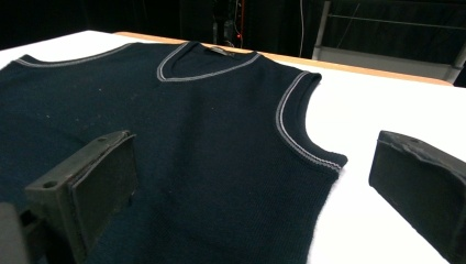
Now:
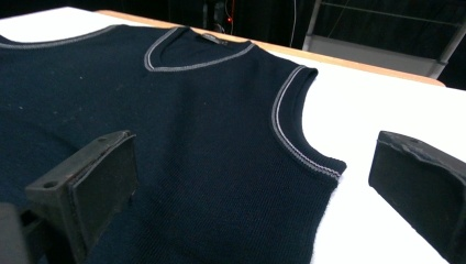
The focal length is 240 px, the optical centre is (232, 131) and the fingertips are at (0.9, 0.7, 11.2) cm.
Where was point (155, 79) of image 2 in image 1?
[167, 89]
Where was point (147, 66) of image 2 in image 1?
[160, 77]
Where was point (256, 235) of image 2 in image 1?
[258, 220]
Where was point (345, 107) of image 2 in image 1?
[349, 108]
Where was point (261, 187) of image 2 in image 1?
[263, 179]
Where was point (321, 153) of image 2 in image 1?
[323, 148]
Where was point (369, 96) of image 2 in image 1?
[374, 97]
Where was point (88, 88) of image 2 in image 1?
[106, 98]
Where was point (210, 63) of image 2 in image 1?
[218, 72]
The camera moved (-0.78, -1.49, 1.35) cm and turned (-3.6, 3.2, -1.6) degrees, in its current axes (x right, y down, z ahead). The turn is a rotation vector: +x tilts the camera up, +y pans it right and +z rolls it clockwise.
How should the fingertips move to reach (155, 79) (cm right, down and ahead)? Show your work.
Same point in image 1: (167, 89)
Lens distortion: small
Without the rotation = (167, 89) rotated by (3.6, -3.2, 1.6) degrees = (153, 70)
Parallax in y = 70 - 79 = -9 px, too small to triangulate
Estimated depth ≈ 28.7 cm
Right of the camera = (x - centre x) × depth / focal length = (155 - 232) × 28.7 / 240 = -9.2 cm
Down from the camera = (y - centre y) × depth / focal length = (79 - 131) × 28.7 / 240 = -6.2 cm
Offset = (right, down, depth) - fingertips = (-9.2, -6.2, 28.7) - (0.9, 0.7, 11.2) = (-10.1, -6.9, 17.5) cm
If I closed now, would that point be between the fingertips? no
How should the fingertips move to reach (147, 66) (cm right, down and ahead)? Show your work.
Same point in image 1: (160, 77)
Lens distortion: small
Without the rotation = (160, 77) rotated by (3.6, -3.2, 1.6) degrees = (146, 57)
Parallax in y = 57 - 66 = -9 px, too small to triangulate
Estimated depth ≈ 31.6 cm
Right of the camera = (x - centre x) × depth / focal length = (147 - 232) × 31.6 / 240 = -11.2 cm
Down from the camera = (y - centre y) × depth / focal length = (66 - 131) × 31.6 / 240 = -8.6 cm
Offset = (right, down, depth) - fingertips = (-11.2, -8.6, 31.6) - (0.9, 0.7, 11.2) = (-12.1, -9.3, 20.4) cm
If I closed now, would that point be between the fingertips? no
